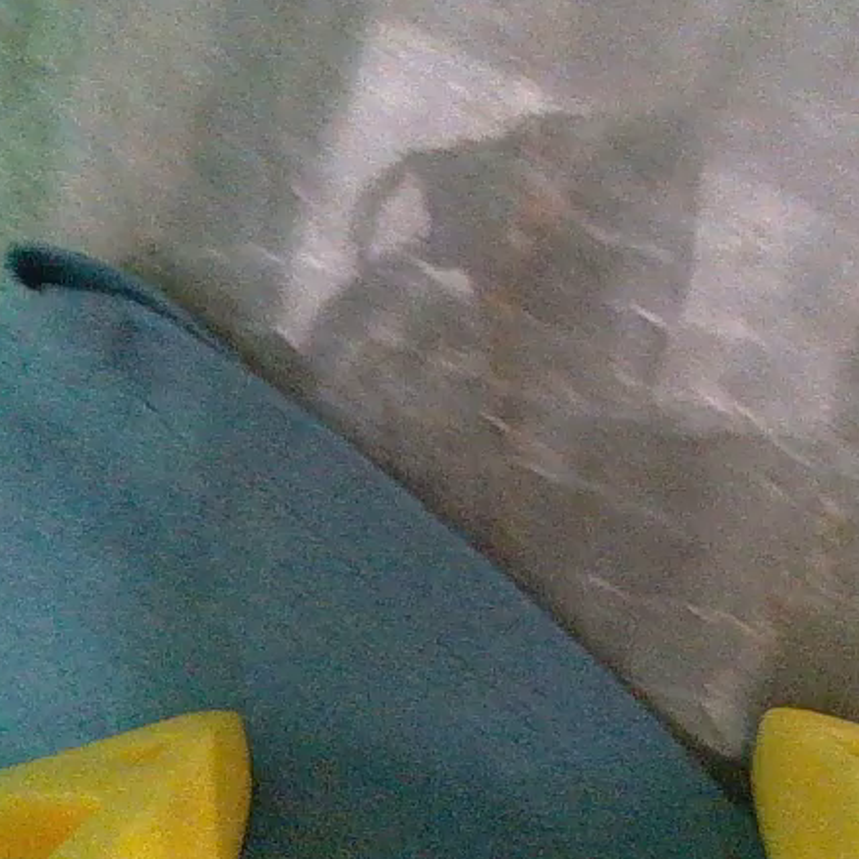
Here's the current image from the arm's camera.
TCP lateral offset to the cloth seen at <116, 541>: 5 cm to the left
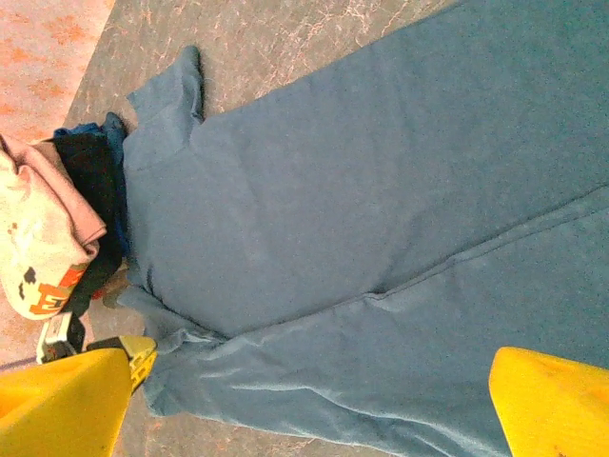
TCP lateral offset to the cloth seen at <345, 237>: 3 cm to the right
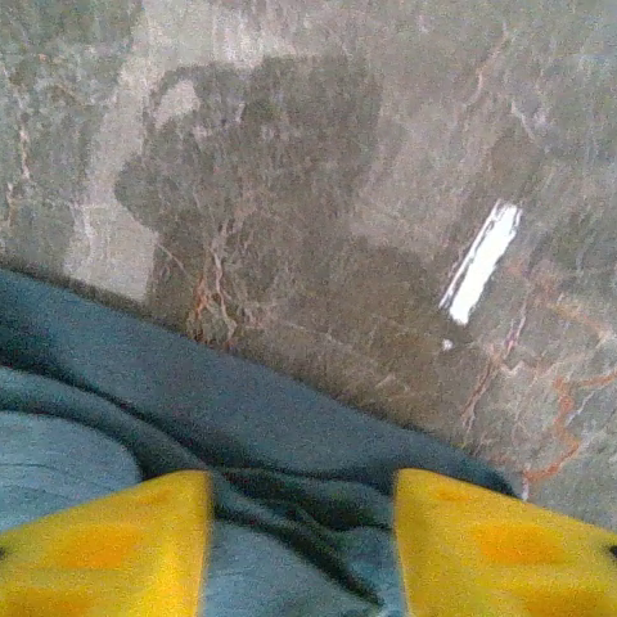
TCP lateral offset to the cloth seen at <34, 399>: 5 cm to the left
